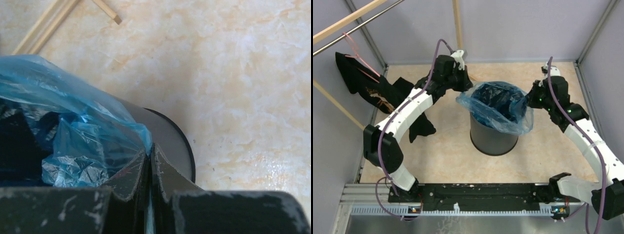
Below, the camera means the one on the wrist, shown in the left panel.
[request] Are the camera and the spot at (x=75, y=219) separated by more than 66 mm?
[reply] no
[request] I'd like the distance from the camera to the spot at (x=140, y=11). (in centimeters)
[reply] 43.9 cm
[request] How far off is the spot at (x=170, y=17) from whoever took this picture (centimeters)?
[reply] 41.4 cm
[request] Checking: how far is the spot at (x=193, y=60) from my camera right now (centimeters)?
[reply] 38.7 cm
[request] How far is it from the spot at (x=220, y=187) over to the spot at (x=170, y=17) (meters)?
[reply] 0.328 m
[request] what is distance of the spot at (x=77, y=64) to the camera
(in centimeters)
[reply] 47.2 cm
